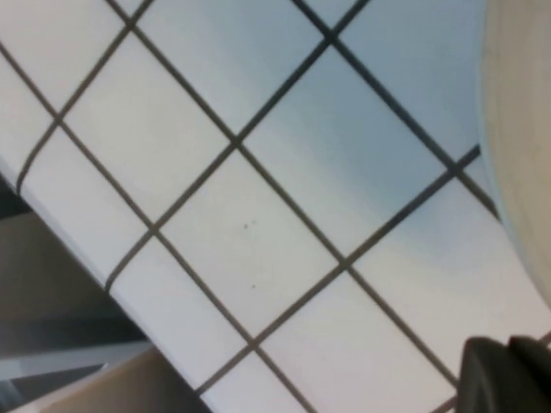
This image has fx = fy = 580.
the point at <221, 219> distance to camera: 18.8 cm
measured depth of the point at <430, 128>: 15.9 cm
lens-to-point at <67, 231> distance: 21.3 cm
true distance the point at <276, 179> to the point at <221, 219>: 2.4 cm
